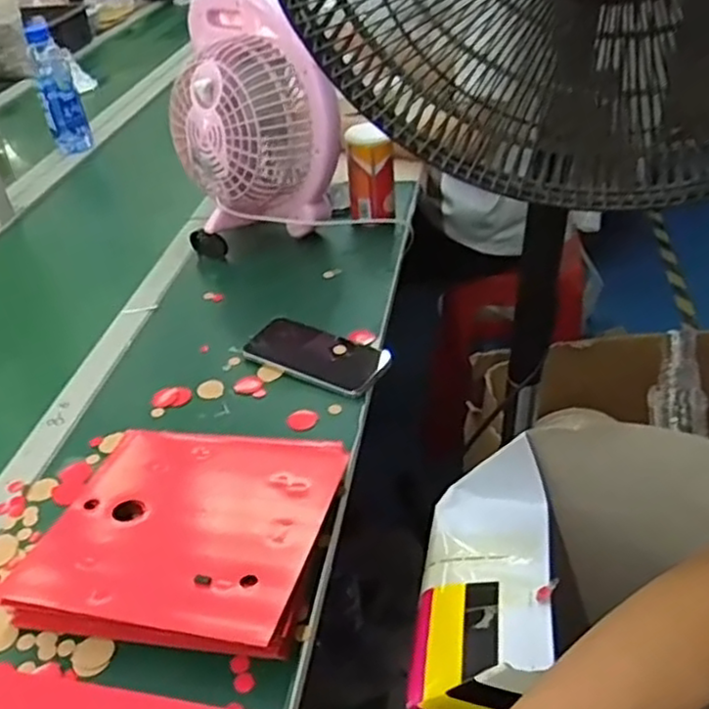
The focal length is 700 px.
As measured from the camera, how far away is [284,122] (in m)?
0.919

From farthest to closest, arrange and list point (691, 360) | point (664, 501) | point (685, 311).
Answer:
point (685, 311) > point (691, 360) > point (664, 501)

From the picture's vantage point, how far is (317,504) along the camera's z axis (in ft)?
1.884

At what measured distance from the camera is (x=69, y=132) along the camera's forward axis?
136.9 cm

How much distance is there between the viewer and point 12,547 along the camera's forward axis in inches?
23.00

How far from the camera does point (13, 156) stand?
1.895m

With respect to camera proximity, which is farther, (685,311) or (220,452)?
(685,311)

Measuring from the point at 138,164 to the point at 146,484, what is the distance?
94.5 cm

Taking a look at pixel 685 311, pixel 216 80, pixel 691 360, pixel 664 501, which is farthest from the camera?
pixel 685 311

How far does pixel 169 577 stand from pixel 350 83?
394 mm

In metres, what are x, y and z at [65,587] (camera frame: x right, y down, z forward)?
(-0.229, 0.184, 0.527)

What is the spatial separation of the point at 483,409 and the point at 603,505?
0.509 meters

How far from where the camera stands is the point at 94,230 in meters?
1.434

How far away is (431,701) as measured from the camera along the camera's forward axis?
0.495 metres

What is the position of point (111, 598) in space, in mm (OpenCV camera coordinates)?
(-186, 188, 511)

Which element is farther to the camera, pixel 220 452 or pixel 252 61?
pixel 252 61

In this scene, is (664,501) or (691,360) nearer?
(664,501)

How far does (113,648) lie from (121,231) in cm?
110.3

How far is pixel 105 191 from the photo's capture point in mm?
1409

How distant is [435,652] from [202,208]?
2.529 feet

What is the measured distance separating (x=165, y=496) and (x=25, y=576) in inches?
5.13

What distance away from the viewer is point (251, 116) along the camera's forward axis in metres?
0.871

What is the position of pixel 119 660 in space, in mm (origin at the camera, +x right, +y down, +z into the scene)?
(-175, 228, 491)
